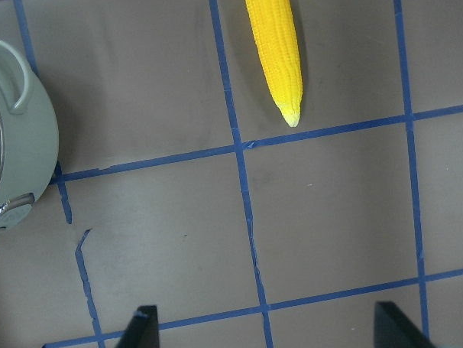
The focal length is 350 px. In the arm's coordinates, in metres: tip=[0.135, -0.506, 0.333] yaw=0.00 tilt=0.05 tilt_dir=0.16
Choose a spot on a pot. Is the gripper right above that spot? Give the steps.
Pot: pixel (24, 125)
Going straight down, the gripper lands at: (237, 202)
Gap right in the image ≈ -0.223 m
Gap up in the image ≈ 0.103 m
Image right, in the arm's axes = (cos(yaw), sin(yaw)) = (cos(0.00), sin(0.00)) = (1.000, 0.000)
Image up, in the arm's axes = (-sin(yaw), cos(yaw)) = (0.000, 1.000)
Move = gap right × image right + gap up × image up = -0.223 × (1.000, 0.000) + 0.103 × (0.000, 1.000) = (-0.223, 0.103) m
Target = tip + move = (0.135, -0.506) + (-0.223, 0.103) = (-0.088, -0.403) m
Length of the move = √((-0.223)² + 0.103²) = 0.246 m
Lined up (within 0.02 m)? 0.246 ≥ 0.02, so no
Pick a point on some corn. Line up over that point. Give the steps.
Corn: pixel (270, 14)
Going straight down, the gripper lands at: (237, 202)
Gap right in the image ≈ 0.042 m
Gap up in the image ≈ 0.228 m
Image right, in the arm's axes = (cos(yaw), sin(yaw)) = (cos(0.00), sin(0.00)) = (1.000, 0.000)
Image up, in the arm's axes = (-sin(yaw), cos(yaw)) = (0.000, 1.000)
Move = gap right × image right + gap up × image up = 0.042 × (1.000, 0.000) + 0.228 × (0.000, 1.000) = (0.042, 0.228) m
Target = tip + move = (0.135, -0.506) + (0.042, 0.228) = (0.177, -0.278) m
Length of the move = √(0.042² + 0.228²) = 0.232 m
Already lined up (within 0.02 m)? 0.232 ≥ 0.02, so no
